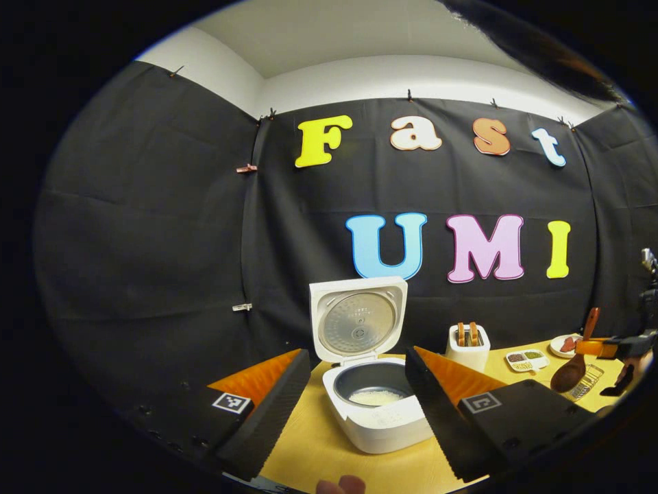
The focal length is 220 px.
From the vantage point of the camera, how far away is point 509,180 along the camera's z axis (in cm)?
66.4

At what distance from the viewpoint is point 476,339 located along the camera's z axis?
48.0cm

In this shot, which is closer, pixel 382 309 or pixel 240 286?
pixel 382 309

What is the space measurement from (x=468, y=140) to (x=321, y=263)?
0.93m

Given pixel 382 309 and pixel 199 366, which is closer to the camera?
pixel 382 309

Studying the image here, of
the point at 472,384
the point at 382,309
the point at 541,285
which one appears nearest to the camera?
the point at 472,384

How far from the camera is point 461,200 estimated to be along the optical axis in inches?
29.70

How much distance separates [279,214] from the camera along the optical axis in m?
0.98

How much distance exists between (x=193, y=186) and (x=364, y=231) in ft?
2.46

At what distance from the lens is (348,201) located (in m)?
0.91

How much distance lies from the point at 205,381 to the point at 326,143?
134.2 centimetres

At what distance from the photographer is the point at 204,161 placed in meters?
0.80

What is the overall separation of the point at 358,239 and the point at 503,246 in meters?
0.61

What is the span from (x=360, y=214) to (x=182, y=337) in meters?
0.91

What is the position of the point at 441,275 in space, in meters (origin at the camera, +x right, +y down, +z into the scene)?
(0.439, 0.127, 0.772)

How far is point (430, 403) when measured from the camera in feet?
0.26

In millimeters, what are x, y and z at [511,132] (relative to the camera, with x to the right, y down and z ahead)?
(856, -646, 639)

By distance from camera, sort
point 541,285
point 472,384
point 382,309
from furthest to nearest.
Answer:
point 541,285 → point 382,309 → point 472,384

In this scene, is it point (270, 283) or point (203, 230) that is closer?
point (203, 230)

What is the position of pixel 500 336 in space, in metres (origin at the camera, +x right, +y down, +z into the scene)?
(0.707, 0.434, 0.642)

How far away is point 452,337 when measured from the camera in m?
0.56

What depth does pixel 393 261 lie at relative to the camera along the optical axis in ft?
2.74

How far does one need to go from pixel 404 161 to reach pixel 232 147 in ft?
2.76
